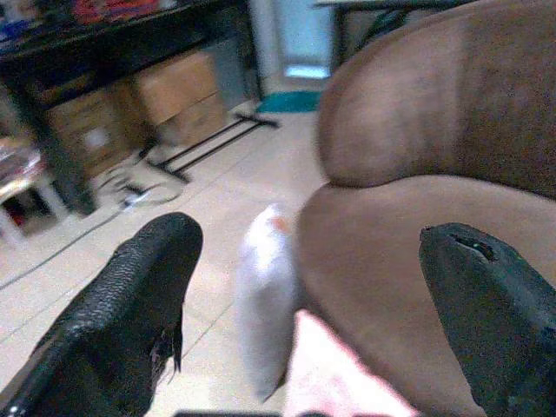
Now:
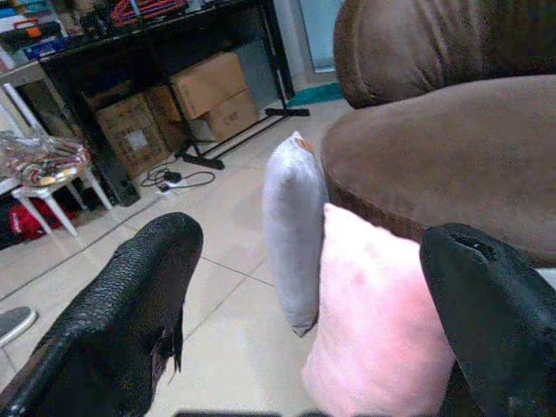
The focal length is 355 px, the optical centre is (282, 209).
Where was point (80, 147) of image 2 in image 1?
[34, 157]
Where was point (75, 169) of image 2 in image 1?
[26, 181]
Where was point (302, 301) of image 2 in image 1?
[266, 373]
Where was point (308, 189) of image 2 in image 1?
[281, 289]
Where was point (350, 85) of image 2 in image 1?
[328, 168]
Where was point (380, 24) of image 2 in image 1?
[362, 118]
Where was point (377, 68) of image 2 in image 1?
[355, 158]
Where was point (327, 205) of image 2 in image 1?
[299, 313]
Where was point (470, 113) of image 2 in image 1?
hidden
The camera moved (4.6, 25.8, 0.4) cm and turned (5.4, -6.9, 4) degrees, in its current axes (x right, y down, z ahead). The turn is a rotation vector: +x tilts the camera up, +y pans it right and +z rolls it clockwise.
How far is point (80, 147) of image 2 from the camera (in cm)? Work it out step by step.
In image 1: (34, 157)
Lens distortion: small
Corrected for the turn = (34, 157) rotated by (-5.4, 6.9, -4) degrees = (93, 208)
Shift in y = 208 - 147 = 61 px
Pixels from centre = 208 - 209 = -1 px
Depth = (focal length * move down - pixels from centre * move ahead) / shift = (355 * 25.8 - (-1) * 0.4) / 61 = (9159 - (-0.4)) / 61 = 9159.4 / 61 = 150.2 cm
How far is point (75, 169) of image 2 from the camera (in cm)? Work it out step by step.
In image 1: (26, 181)
Lens distortion: small
Corrected for the turn = (26, 181) rotated by (-5.4, 6.9, -4) degrees = (86, 231)
Shift in y = 231 - 169 = 62 px
Pixels from centre = 231 - 209 = 22 px
Depth = (focal length * move down - pixels from centre * move ahead) / shift = (355 * 25.8 - 22 * 0.4) / 62 = (9159 - 8.8) / 62 = 9150.2 / 62 = 147.6 cm
